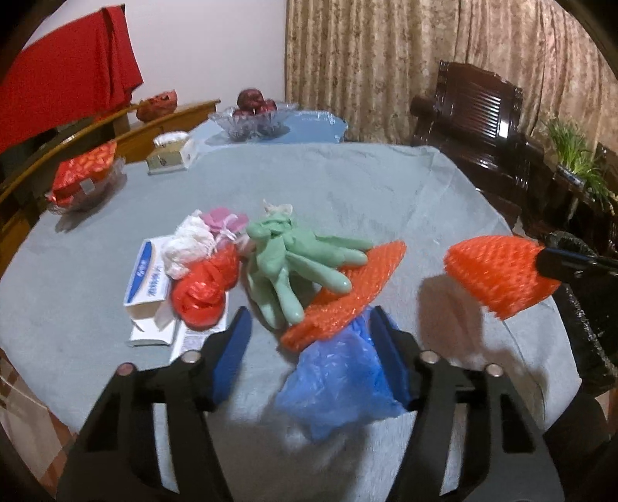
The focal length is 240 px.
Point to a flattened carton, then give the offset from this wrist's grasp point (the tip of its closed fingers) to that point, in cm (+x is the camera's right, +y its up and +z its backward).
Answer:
(149, 278), offset (-16.3, 0.9, -6.8)

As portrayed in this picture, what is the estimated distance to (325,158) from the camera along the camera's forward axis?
452 mm

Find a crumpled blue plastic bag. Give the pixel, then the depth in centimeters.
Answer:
(336, 386), 11.1 centimeters

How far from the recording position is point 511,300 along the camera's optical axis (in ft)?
0.358

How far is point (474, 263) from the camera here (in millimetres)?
145

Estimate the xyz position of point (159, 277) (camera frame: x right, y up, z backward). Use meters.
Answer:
(-0.149, -0.024, -0.199)

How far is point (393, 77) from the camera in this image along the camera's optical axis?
158.5cm

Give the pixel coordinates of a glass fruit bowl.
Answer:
[251, 120]

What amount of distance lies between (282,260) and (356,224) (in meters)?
0.150

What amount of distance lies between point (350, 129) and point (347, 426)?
2429 millimetres

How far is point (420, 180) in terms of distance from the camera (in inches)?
15.72

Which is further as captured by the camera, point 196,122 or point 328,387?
point 196,122

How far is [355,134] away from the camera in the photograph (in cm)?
212.1

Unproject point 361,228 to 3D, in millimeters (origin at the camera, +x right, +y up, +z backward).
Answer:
(65, 32, -300)

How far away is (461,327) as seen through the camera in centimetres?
18.9

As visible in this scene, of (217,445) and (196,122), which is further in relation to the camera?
(196,122)

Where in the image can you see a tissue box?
(168,155)

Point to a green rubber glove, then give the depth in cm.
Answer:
[294, 263], 18.4 cm

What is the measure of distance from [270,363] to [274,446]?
0.069 m

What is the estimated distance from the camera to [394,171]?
0.420 meters

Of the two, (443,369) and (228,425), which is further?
(228,425)

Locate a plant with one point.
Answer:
[576,155]

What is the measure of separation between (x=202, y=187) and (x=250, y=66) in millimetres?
2053
